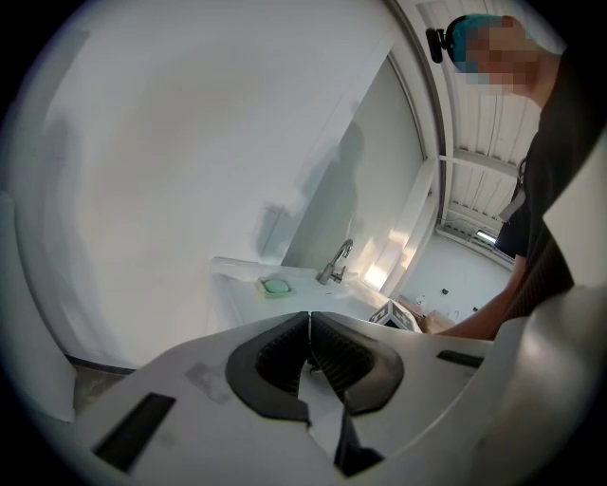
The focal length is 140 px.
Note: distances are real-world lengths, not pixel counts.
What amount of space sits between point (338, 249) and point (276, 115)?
873 millimetres

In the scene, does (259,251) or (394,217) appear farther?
(394,217)

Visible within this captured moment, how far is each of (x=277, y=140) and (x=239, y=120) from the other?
11.9 cm

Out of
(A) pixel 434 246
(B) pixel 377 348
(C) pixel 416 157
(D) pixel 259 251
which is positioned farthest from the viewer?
(A) pixel 434 246

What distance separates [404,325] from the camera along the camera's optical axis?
6.90 inches

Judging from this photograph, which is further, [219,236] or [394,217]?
[394,217]

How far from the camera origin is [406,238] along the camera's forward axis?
5.166 feet

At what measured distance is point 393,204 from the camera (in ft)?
4.352

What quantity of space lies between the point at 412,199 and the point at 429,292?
3014 mm

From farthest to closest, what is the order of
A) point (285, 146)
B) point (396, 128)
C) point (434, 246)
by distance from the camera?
point (434, 246) > point (396, 128) > point (285, 146)

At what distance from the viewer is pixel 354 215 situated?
978mm

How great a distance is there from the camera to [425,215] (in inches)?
84.42

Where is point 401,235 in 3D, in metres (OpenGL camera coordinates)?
(1.217, 0.078, -1.602)

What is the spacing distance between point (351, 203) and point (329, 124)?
0.550m

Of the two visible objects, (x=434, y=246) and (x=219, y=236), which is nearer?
(x=219, y=236)

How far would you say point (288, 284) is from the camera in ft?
1.723

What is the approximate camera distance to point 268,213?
0.443 metres

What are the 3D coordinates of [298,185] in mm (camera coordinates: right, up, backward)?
(-22, 190, -461)

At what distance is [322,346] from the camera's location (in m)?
0.084

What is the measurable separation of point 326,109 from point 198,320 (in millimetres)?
886

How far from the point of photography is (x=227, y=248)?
406 millimetres

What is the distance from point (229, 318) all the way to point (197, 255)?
0.682 feet

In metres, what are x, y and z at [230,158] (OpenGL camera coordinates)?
(-0.189, 0.213, -0.313)
